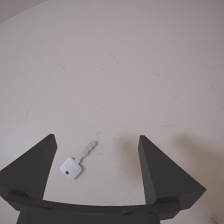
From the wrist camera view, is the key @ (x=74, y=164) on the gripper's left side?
Yes
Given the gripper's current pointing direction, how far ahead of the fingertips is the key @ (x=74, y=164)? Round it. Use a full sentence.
The remaining forward travel before the fingers are even with the key @ (x=74, y=164) is 0.02 metres.
